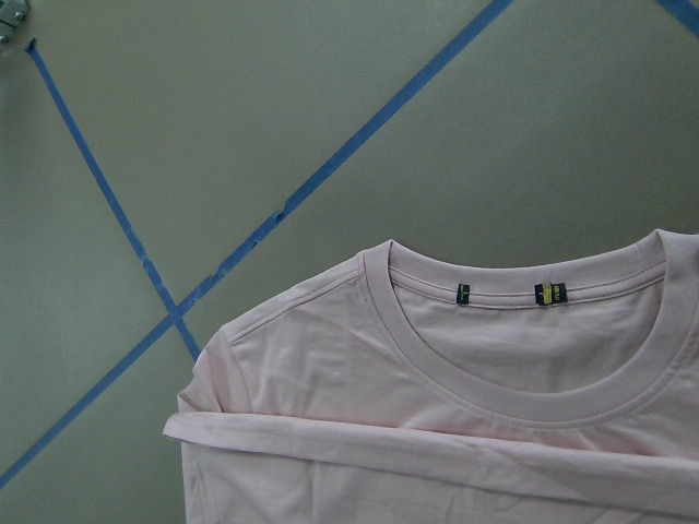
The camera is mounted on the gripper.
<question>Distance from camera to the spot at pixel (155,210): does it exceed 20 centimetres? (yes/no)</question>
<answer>Yes</answer>
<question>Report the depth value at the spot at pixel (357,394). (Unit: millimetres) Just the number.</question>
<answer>343</answer>
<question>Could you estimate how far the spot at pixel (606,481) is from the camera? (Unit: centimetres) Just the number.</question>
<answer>27.6</answer>
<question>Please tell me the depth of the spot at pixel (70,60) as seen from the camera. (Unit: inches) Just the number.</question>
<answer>19.6</answer>
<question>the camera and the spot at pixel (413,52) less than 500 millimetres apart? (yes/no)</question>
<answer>Yes</answer>
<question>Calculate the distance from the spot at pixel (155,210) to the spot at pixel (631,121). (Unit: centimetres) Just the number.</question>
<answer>36.1</answer>
